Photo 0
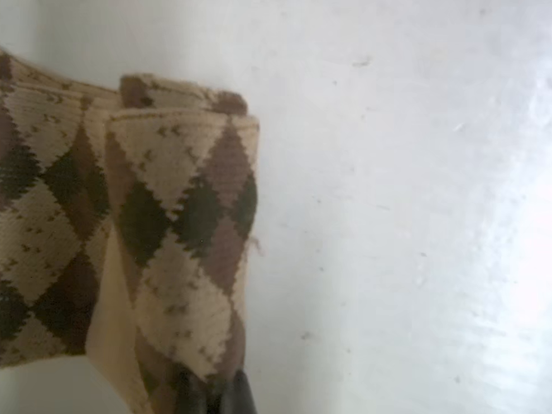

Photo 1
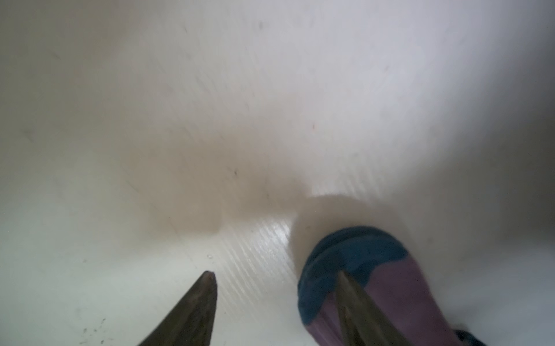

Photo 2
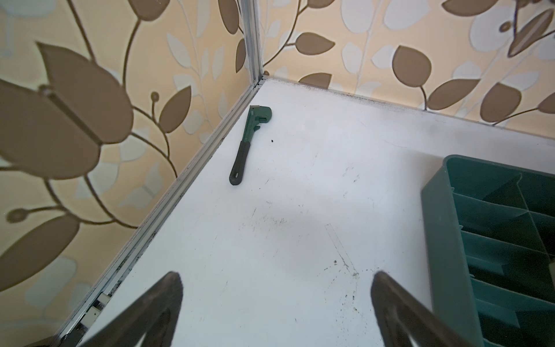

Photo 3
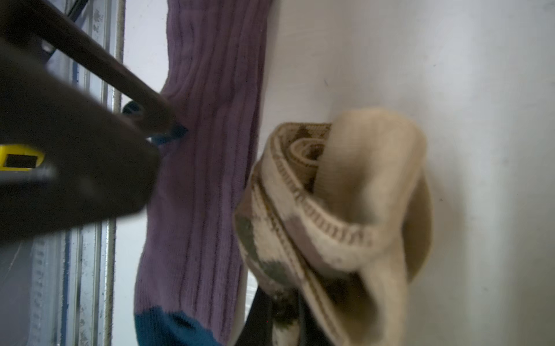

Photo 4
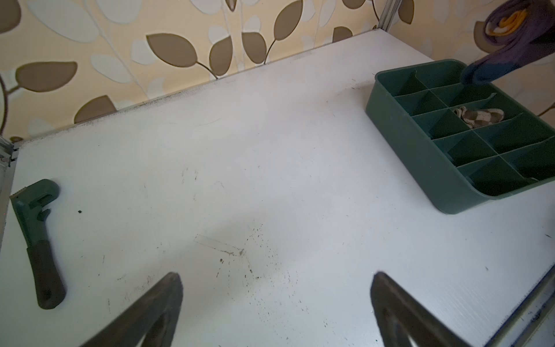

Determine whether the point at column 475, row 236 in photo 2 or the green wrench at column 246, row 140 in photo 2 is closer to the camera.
the point at column 475, row 236 in photo 2
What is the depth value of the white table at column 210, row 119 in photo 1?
9.7 cm
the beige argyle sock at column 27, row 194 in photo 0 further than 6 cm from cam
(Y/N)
Y
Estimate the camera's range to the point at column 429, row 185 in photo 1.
10.9 cm
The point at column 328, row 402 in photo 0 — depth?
11.7 cm
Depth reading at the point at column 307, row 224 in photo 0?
10.9 cm
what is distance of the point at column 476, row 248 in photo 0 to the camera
10.4 cm
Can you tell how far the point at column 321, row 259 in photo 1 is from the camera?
11.0 cm
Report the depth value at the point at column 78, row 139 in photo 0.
10.2 cm
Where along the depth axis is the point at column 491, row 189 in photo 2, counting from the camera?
34.0 cm
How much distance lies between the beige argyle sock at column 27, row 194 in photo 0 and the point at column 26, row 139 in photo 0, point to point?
1.5 cm
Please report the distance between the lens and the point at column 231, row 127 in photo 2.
51.6 cm
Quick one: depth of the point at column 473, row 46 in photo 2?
41.1 cm
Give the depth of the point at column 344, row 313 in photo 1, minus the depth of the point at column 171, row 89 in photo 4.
-45.1 cm
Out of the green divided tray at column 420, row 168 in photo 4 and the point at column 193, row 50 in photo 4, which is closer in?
the green divided tray at column 420, row 168 in photo 4
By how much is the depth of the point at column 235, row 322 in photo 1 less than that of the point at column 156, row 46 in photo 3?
2.6 cm
